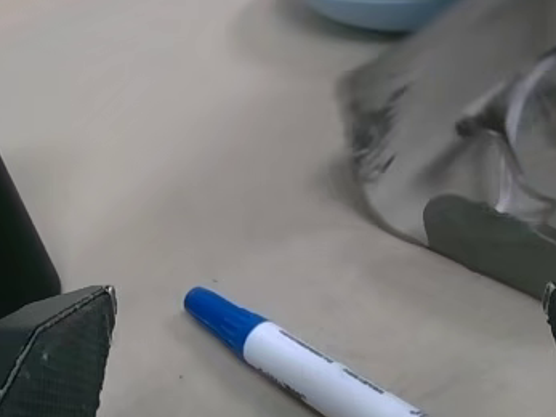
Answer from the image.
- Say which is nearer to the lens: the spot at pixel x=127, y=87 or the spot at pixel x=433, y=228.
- the spot at pixel x=433, y=228
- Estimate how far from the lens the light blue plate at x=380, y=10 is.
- 30.3 cm
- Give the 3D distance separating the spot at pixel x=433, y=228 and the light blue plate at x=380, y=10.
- 16.1 cm
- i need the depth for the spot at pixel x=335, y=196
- 21.7 cm
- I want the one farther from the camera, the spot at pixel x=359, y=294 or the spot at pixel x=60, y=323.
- the spot at pixel x=359, y=294
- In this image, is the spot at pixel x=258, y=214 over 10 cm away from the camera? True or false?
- true
